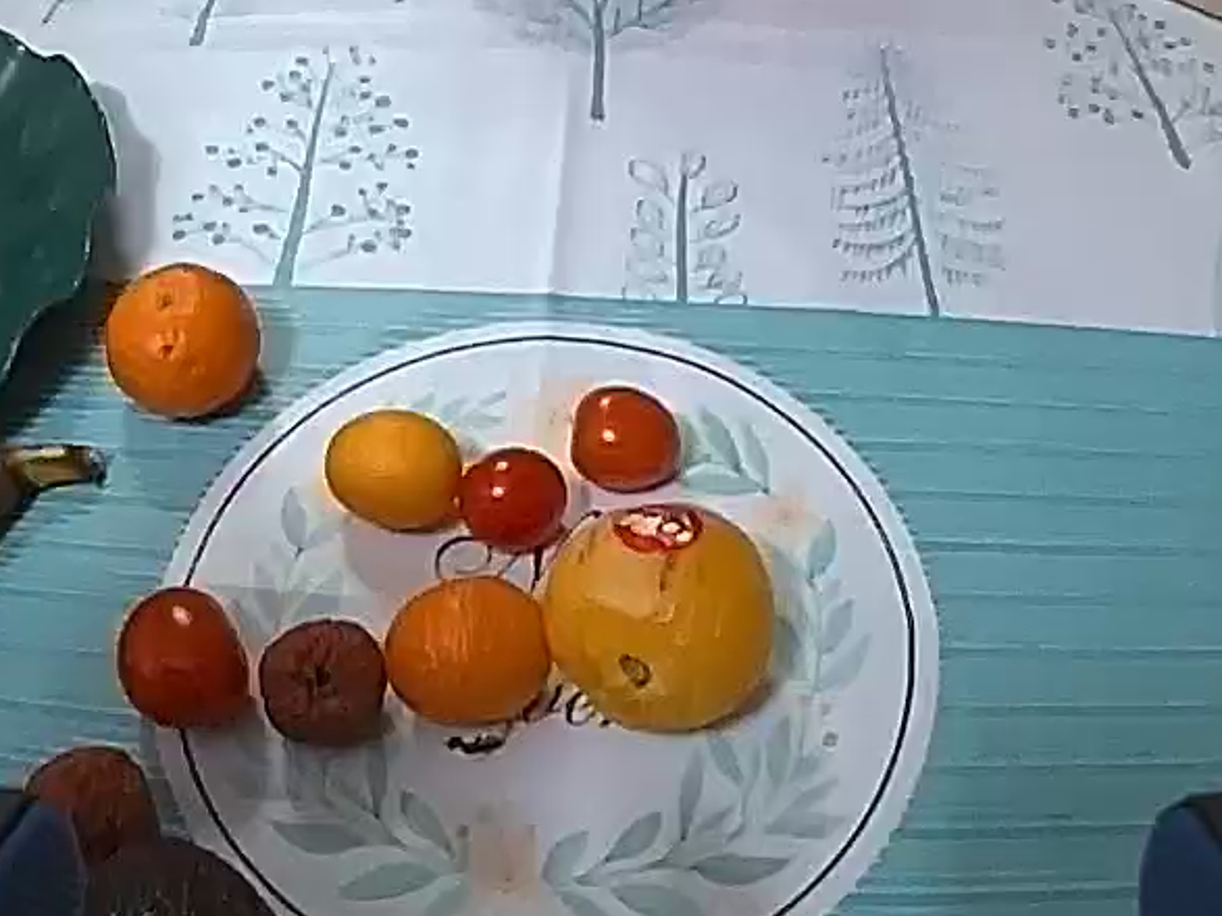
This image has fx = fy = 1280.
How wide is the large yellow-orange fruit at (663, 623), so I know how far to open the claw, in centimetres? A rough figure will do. Approximately 5 cm.
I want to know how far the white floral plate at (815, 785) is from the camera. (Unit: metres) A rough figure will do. Approximately 0.30 m.
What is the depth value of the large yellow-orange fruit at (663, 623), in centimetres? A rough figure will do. Approximately 27 cm.
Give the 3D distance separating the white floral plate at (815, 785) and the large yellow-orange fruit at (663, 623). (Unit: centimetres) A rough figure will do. Approximately 6 cm.
